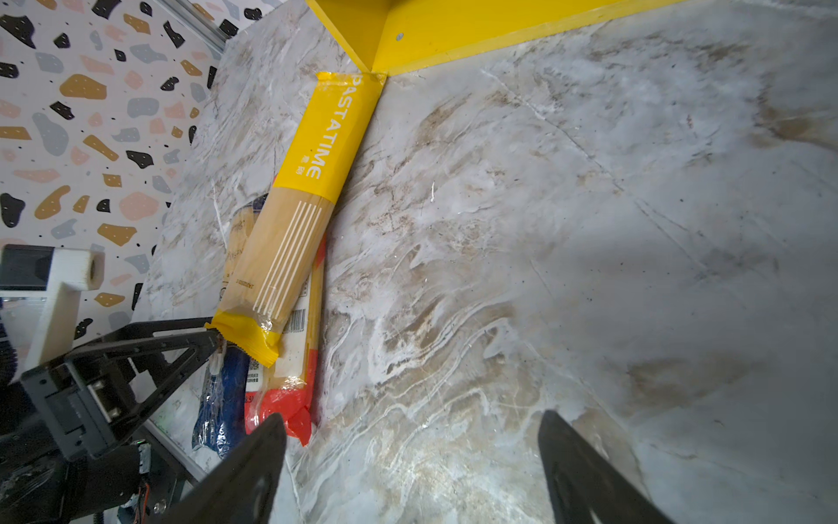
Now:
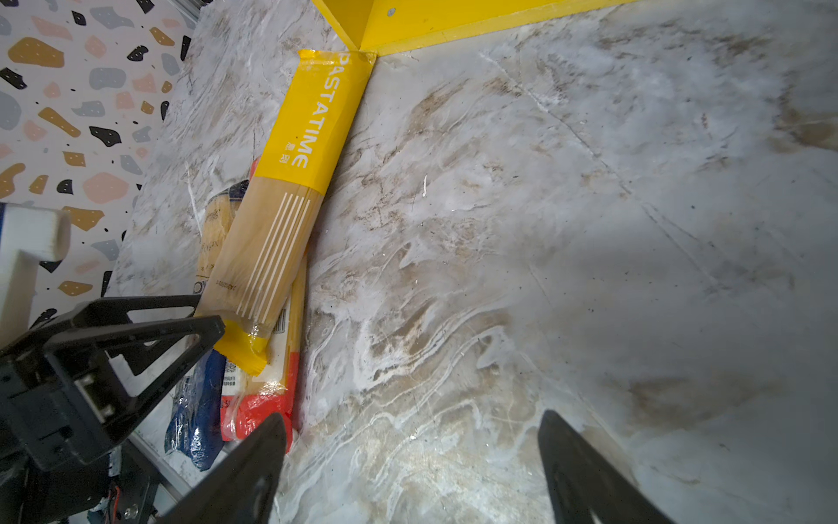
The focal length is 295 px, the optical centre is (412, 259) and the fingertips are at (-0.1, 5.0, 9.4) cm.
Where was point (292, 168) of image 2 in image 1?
[306, 178]
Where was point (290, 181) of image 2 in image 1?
[304, 190]
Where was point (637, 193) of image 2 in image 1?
[629, 190]
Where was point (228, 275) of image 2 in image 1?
[246, 276]
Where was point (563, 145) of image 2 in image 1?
[559, 149]
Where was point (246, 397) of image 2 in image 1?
[268, 392]
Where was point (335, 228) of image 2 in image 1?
[350, 234]
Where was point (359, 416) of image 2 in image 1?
[374, 408]
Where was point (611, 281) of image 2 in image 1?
[607, 272]
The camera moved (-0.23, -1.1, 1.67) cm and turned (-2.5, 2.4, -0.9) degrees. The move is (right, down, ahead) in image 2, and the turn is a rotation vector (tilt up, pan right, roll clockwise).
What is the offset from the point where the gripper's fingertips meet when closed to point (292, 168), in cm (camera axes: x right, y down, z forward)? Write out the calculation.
Match in image 1: (306, 178)
Lens distortion: small
Without the rotation = (306, 178) rotated by (2.5, -2.4, 0.9) degrees = (292, 161)
Disparity in y = 161 − 168 = -7 px, too small to triangulate
Depth by eye ≈ 27.6 cm
Right of the camera ≈ -11.2 cm
Down from the camera ≈ -8.0 cm
From the fingertips = (right, down, depth) − fingertips = (-11.2, -8.0, 27.6) − (-0.1, 5.0, 9.4) = (-11.1, -13.0, 18.2) cm
If I closed now, would that point be between the fingertips? no
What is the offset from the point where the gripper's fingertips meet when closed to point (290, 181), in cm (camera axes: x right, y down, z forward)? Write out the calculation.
Match in image 1: (304, 190)
Lens distortion: small
Without the rotation = (304, 190) rotated by (2.5, -2.4, 0.9) degrees = (290, 173)
Disparity in y = 173 − 181 = -8 px, too small to triangulate
Depth by eye ≈ 27.3 cm
Right of the camera ≈ -11.2 cm
Down from the camera ≈ -6.8 cm
From the fingertips = (right, down, depth) − fingertips = (-11.2, -6.8, 27.3) − (-0.1, 5.0, 9.4) = (-11.1, -11.8, 17.9) cm
If I closed now, would that point be between the fingertips? no
